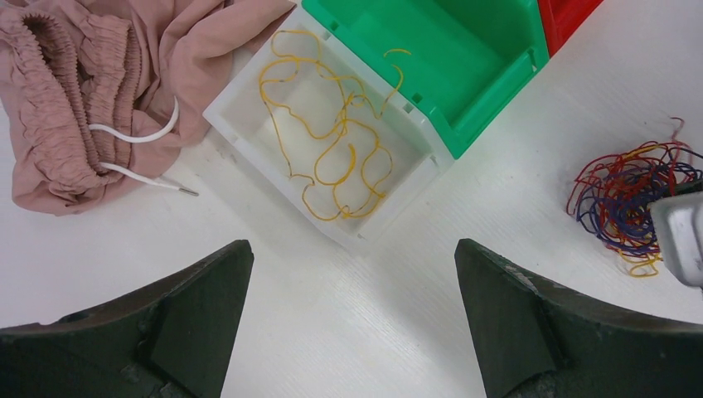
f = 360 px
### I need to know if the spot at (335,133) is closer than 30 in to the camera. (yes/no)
Yes.

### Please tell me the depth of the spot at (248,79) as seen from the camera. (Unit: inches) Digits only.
11.5

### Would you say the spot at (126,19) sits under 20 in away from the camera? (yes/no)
Yes.

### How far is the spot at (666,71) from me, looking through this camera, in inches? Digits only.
13.0

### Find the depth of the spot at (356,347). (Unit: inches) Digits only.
13.8

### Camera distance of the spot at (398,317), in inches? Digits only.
13.7

